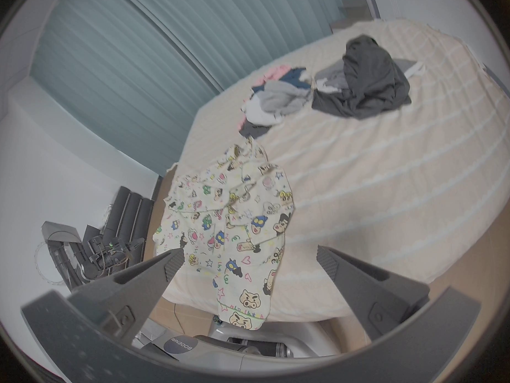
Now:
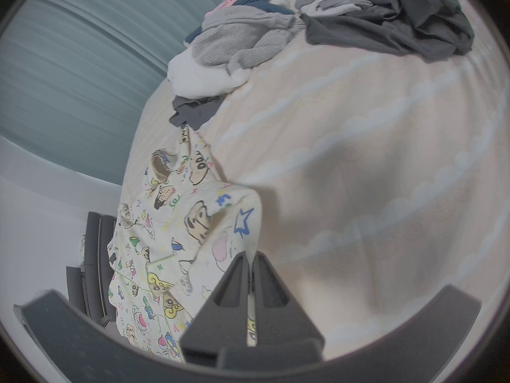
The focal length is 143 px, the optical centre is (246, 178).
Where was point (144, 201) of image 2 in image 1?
[213, 170]
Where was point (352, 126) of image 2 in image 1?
[313, 145]
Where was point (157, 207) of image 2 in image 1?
[229, 170]
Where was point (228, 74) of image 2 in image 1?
[274, 117]
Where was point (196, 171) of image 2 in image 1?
[259, 154]
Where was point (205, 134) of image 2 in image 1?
[261, 141]
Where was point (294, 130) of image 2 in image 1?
[296, 145]
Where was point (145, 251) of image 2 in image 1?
[218, 189]
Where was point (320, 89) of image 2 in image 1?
[308, 132]
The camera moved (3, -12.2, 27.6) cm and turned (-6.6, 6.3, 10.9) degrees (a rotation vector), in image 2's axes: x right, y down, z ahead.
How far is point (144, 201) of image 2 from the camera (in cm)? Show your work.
In image 1: (213, 170)
Lens distortion: too large to triangulate
Depth by eye ≈ 29.4 cm
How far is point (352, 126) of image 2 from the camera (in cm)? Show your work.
In image 1: (313, 145)
Lens distortion: too large to triangulate
Depth by eye ≈ 10.5 cm
